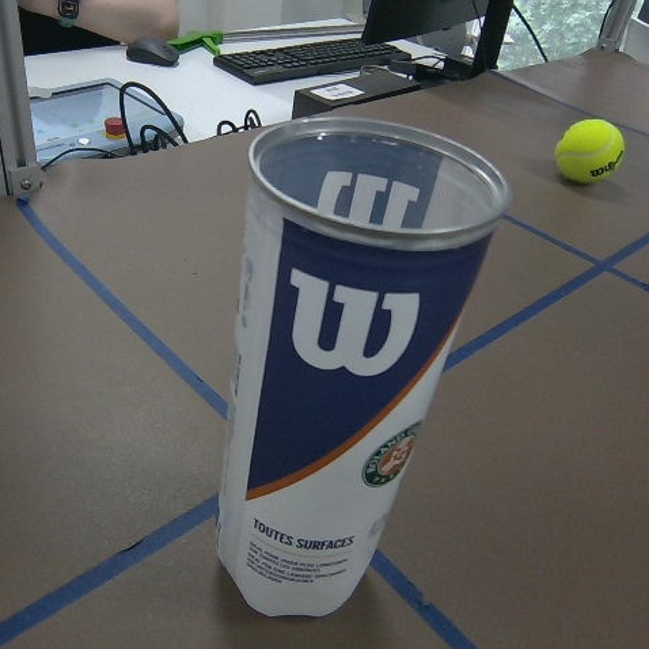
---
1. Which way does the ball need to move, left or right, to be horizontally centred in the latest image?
left
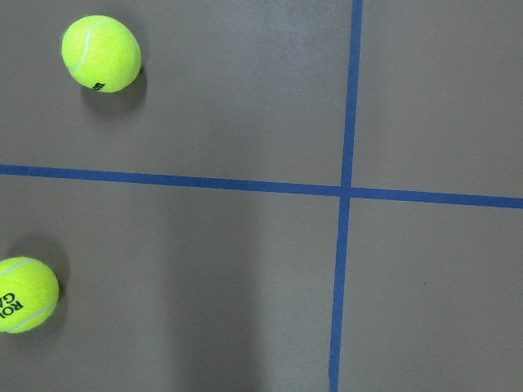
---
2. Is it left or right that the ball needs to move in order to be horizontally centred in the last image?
right
